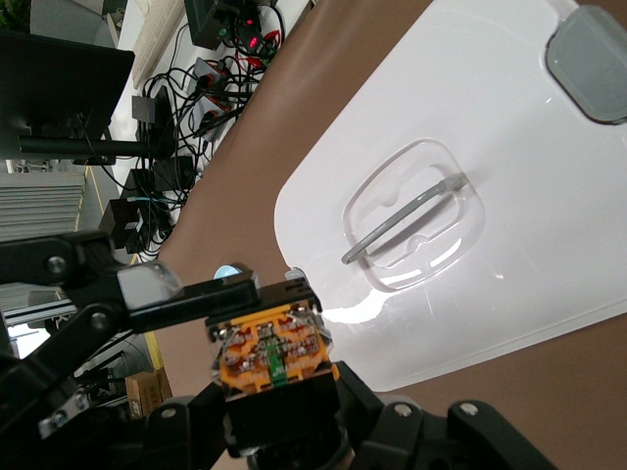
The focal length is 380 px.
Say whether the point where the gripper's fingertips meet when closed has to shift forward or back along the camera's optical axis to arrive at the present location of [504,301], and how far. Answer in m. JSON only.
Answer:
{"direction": "forward", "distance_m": 0.093}

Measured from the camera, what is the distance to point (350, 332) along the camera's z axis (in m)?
0.365

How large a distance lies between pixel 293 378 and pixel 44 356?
0.266ft

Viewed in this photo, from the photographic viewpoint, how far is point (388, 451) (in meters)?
0.090

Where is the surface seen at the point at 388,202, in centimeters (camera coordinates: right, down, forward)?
(6.1, -2.9, 32.0)

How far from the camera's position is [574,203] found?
21.8 centimetres

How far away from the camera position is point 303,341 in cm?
13.2

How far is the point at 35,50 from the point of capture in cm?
69.2

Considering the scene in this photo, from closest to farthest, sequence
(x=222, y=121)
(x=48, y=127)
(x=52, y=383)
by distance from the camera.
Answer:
1. (x=52, y=383)
2. (x=222, y=121)
3. (x=48, y=127)

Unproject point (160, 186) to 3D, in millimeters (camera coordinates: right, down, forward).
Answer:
(-428, -138, 1038)

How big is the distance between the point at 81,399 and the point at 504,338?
0.818 feet

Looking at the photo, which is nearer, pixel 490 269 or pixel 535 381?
pixel 490 269

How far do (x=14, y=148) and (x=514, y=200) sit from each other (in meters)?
1.134

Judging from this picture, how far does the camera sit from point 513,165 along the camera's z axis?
0.239 meters

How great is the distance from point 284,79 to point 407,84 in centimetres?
37.9

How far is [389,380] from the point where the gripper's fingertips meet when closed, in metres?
0.205

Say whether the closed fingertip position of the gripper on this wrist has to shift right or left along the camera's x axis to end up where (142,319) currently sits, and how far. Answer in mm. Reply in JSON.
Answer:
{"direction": "left", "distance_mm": 48}

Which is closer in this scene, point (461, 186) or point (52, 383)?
point (52, 383)

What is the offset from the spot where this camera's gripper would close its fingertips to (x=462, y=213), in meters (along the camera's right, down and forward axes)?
(0.116, -0.076, 0.107)

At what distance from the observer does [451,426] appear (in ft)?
0.335

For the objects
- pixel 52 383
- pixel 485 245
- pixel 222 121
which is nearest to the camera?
pixel 52 383

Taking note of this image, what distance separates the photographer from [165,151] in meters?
1.011

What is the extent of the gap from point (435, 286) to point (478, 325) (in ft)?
0.136

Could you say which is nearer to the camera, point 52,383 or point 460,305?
point 52,383

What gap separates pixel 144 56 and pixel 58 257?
1.097 meters

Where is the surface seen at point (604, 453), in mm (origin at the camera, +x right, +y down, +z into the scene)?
(219, 165, 286)

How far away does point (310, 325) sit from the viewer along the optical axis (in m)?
0.134
